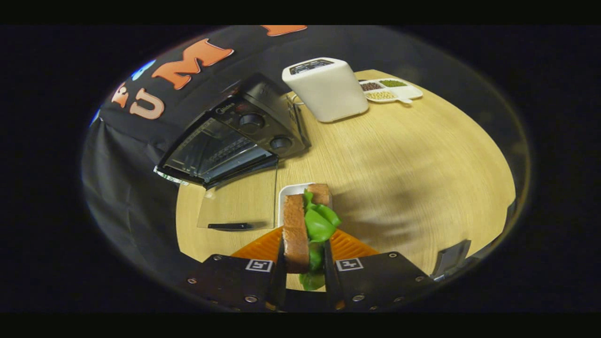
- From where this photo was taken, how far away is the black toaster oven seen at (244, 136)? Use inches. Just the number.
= 8.7
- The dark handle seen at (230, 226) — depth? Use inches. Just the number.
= 12.3
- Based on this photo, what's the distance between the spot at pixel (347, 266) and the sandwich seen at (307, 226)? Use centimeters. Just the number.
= 5.1
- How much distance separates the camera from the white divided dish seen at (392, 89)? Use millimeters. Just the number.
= 261
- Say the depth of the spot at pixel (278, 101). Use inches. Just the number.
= 9.8
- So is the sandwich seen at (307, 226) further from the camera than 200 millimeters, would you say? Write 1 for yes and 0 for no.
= 0
